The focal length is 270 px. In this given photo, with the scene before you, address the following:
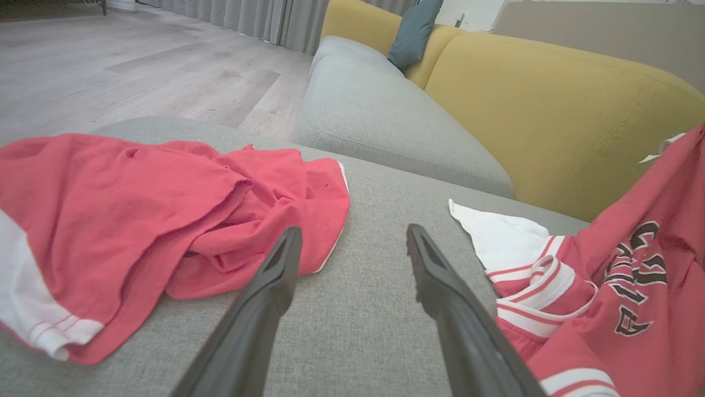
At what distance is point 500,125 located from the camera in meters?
0.838

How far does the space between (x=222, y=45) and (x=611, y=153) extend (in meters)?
2.755

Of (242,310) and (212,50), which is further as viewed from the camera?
(212,50)

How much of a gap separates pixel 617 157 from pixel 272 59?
2.590 meters

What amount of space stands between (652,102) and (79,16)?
3.105m

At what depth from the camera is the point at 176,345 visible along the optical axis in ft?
0.460

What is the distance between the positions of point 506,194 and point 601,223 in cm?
43.4

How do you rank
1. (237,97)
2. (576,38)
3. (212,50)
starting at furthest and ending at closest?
(212,50), (237,97), (576,38)

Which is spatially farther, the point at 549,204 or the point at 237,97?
the point at 237,97

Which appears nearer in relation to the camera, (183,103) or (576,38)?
(576,38)

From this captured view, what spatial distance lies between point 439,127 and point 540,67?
34.4 cm

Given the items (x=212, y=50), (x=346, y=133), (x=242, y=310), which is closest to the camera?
(x=242, y=310)

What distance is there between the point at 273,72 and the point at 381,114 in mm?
1757

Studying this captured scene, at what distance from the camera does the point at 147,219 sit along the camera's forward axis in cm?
16.2

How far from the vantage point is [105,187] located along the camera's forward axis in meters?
0.169

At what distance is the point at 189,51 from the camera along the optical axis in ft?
6.079

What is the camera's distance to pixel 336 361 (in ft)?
0.520

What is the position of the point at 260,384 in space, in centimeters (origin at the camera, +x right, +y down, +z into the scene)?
(-2.3, 4.3, 6.5)

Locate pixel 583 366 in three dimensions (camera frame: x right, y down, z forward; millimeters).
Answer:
(148, 101, 166)

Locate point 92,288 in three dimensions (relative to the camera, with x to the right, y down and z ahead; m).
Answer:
(-0.139, 0.042, 0.137)

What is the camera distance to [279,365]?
14.8 centimetres

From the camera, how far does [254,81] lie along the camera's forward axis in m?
1.737

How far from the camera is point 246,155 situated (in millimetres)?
260
